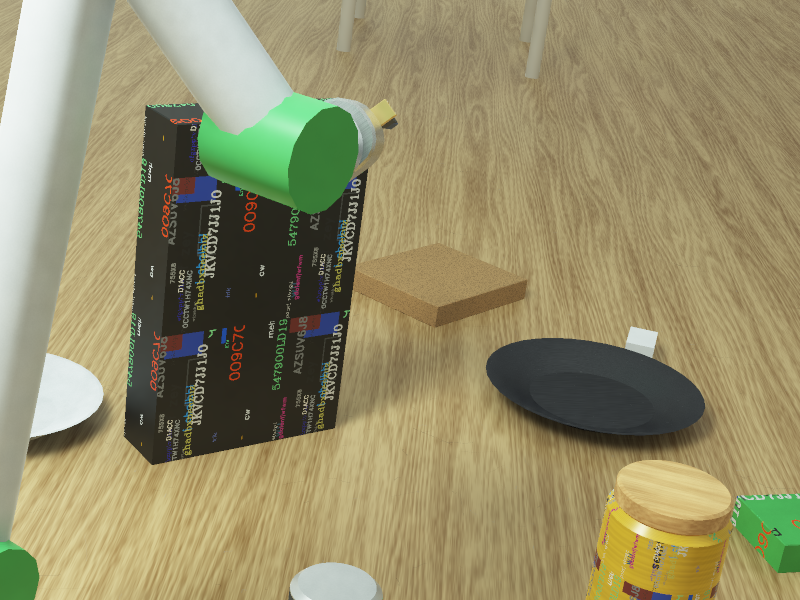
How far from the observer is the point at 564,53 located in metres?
3.070

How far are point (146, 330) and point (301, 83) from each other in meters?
1.409

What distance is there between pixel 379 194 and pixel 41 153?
3.943 ft

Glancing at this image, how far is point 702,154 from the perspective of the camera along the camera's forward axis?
2388mm

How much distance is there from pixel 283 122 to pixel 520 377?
27.60 inches

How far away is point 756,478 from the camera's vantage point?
1.282m

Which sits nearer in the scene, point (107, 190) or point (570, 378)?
point (570, 378)

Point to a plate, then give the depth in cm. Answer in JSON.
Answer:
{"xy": [595, 386], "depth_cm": 141.6}

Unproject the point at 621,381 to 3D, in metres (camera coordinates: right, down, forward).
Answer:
(0.227, 0.084, 1.435)

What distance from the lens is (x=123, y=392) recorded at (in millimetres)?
1274

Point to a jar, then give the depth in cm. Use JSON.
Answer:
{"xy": [662, 534], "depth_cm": 90.2}

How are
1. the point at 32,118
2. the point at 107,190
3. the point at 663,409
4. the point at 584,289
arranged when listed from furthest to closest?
the point at 107,190
the point at 584,289
the point at 663,409
the point at 32,118

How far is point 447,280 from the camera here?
62.31 inches

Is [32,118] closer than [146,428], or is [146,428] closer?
[32,118]

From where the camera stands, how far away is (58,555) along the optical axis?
1019 mm

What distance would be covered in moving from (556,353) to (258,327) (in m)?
0.405

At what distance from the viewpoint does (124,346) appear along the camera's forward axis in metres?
1.366

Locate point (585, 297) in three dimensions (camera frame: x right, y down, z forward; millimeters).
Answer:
(221, -3, 1663)

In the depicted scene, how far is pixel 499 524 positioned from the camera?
114.3cm
